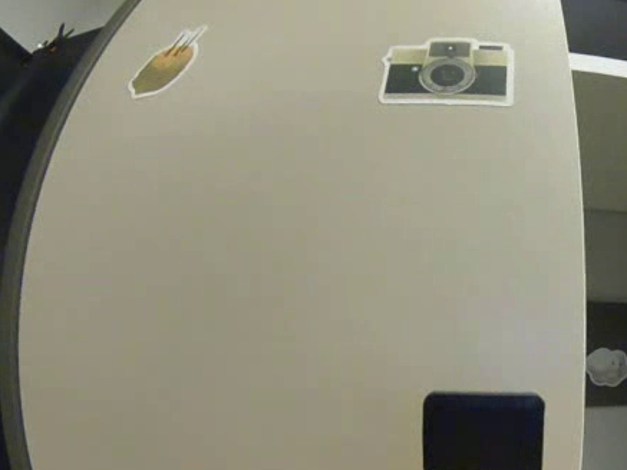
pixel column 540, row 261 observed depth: 14.0 centimeters
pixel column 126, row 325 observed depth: 18.2 centimeters
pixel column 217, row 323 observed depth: 17.0 centimeters
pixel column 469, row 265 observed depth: 14.7 centimeters
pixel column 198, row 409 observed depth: 16.2 centimeters
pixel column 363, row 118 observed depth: 18.2 centimeters
